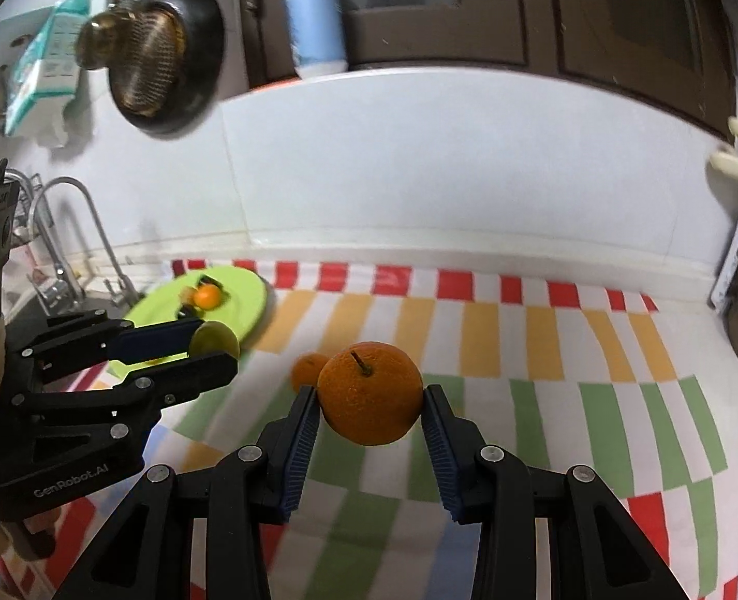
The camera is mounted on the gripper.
Q1. What depth does the camera see the small orange at (309, 369) at, in inches? Just the number.
A1. 9.7

Q2. Distance of the spot at pixel (615, 389) from the lens, in inches? Just the number.
A2. 8.7

Q3. So which is further, the spot at pixel (119, 192) or the spot at pixel (630, 237)?
A3. spot at pixel (119, 192)

Q4. Please report the distance between the lens and the spot at pixel (192, 89). Measure in inches. Just the number.
A4. 10.9

Q5. the camera and the spot at pixel (299, 273) more than 30 inches apart? True or false?
A5. False.

Q6. Answer this for the image: the spot at pixel (251, 227) closer to the camera than the spot at pixel (515, 258)? True or false?
A6. False.

Q7. For the log: distance between the small orange at (309, 369) and the spot at pixel (192, 89), in inches? Just the number.
A7. 13.8

Q8. Based on this photo, what's the distance between the spot at pixel (630, 237) and the spot at pixel (515, 258), in inches? Just the number.
A8. 6.6

